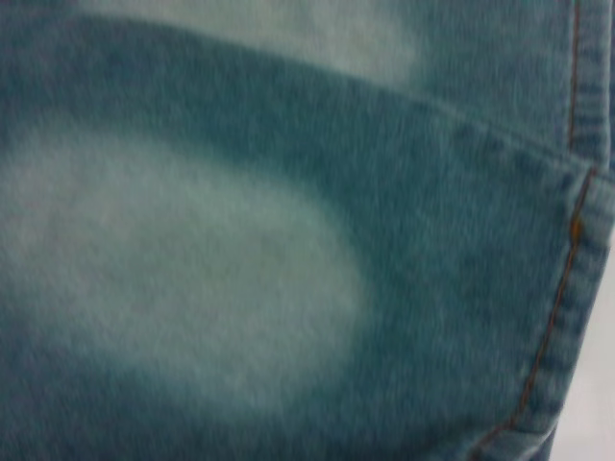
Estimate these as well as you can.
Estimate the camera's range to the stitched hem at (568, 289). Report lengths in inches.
9.3 inches.
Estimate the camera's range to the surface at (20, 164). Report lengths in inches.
10.2 inches.
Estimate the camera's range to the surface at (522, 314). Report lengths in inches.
9.3 inches.
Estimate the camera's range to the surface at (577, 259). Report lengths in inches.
9.4 inches.
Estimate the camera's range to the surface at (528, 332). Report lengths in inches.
9.2 inches.
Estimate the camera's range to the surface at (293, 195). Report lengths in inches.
10.1 inches.
